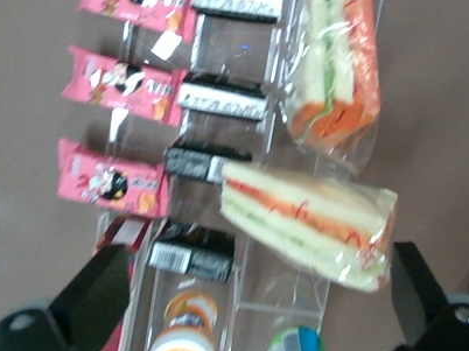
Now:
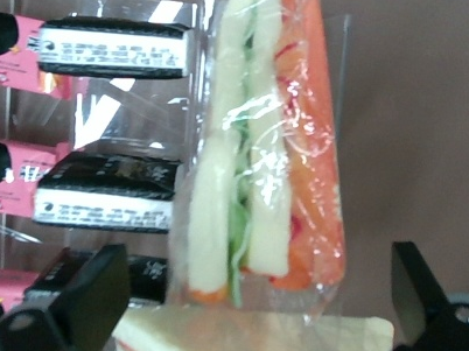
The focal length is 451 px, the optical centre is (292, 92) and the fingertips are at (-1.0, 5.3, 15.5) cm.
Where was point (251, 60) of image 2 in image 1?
[330, 7]
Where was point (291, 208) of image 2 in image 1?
[354, 78]
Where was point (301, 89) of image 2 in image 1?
[359, 23]
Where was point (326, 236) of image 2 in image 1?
[371, 91]
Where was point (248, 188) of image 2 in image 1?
[333, 66]
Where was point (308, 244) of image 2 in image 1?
[362, 96]
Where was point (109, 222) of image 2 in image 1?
[222, 111]
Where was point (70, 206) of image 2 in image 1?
[200, 98]
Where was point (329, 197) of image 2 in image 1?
[374, 80]
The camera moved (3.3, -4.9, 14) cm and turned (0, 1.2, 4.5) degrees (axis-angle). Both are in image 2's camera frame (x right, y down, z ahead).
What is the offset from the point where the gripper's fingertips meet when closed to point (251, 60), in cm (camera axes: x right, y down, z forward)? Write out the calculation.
Match in image 1: (330, 7)
Lens distortion: small
Without the rotation = (330, 7) rotated by (0, -1.2, -4.5) degrees = (314, 5)
Disparity in x = 314 - 251 = 63 px
Pixels from centre = 314 - 292 = 22 px
Depth = (focal length * move right - pixels from centre * move ahead) / disparity = (451 * 3.3 - 22 * 14) / 63 = (1488.3 - 308) / 63 = 1180.3 / 63 = 18.7 cm
Right of the camera = (x - centre x) * depth / focal length = (251 - 292) * 18.7 / 451 = -1.7 cm
Down from the camera = (y - centre y) * depth / focal length = (60 - 92) * 18.7 / 451 = -1.3 cm
Offset = (right, down, depth) - fingertips = (-1.7, -1.3, 18.7) - (-1.0, 5.3, 15.5) = (-0.7, -6.6, 3.2) cm
Between the fingers? no
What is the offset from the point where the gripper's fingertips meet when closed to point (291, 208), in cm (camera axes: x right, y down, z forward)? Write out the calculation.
Match in image 1: (354, 78)
Lens distortion: small
Without the rotation = (354, 78) rotated by (0, -1.2, -4.5) degrees = (343, 74)
Disparity in y = 74 - 208 = -134 px
Pixels from centre = 74 - 92 = -18 px
Depth = (focal length * move down - pixels from centre * move ahead) / disparity = (451 * (-4.9) - (-18) * 14) / (-134) = (-2209.9 - (-252)) / (-134) = -1957.9 / (-134) = 14.6 cm
Right of the camera = (x - centre x) * depth / focal length = (291 - 292) * 14.6 / 451 = 0.0 cm
Down from the camera = (y - centre y) * depth / focal length = (208 - 92) * 14.6 / 451 = 3.8 cm
Offset = (right, down, depth) - fingertips = (0.0, 3.8, 14.6) - (-1.0, 5.3, 15.5) = (1.0, -1.5, -0.9) cm
Between the fingers? maybe
